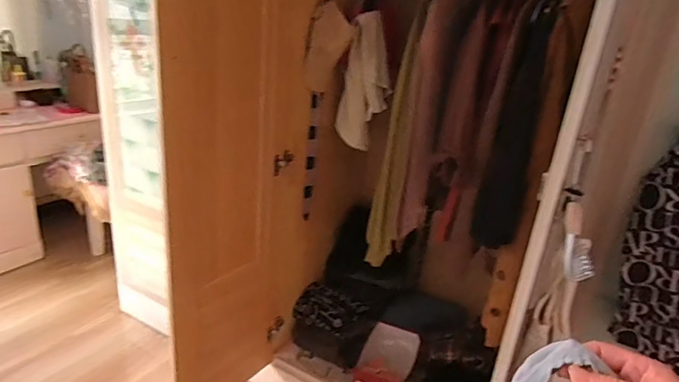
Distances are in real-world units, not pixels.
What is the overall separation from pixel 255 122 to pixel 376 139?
1.832ft

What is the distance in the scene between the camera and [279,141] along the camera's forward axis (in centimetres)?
128.7

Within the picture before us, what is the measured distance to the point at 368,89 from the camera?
136.0 cm

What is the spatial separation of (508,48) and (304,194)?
2.486 ft

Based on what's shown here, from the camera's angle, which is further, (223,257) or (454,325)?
(454,325)

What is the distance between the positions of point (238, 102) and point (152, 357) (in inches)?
46.97

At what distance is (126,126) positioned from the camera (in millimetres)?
1611

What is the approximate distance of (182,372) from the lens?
3.877 ft

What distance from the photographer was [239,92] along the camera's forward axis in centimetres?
112.4

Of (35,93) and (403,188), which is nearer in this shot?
(403,188)

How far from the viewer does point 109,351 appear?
1826 millimetres

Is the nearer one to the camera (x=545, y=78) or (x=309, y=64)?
(x=545, y=78)

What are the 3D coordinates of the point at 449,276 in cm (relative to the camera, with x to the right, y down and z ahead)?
(30.7, 24.0, 127.7)

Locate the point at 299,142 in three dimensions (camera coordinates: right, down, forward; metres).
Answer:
(-0.121, -0.146, 1.387)

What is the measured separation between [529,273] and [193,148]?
760 millimetres

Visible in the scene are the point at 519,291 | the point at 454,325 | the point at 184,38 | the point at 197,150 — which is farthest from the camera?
the point at 454,325

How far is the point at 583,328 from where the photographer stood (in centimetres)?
101.7

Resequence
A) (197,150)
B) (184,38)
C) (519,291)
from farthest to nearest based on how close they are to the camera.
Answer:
(197,150), (184,38), (519,291)

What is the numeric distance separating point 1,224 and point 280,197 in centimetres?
141.2

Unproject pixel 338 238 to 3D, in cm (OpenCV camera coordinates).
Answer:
(-0.3, 17.5, 168.0)

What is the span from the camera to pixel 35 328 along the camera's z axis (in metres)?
1.856

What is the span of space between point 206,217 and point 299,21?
56.1 cm

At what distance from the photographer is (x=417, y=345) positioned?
156.6 cm
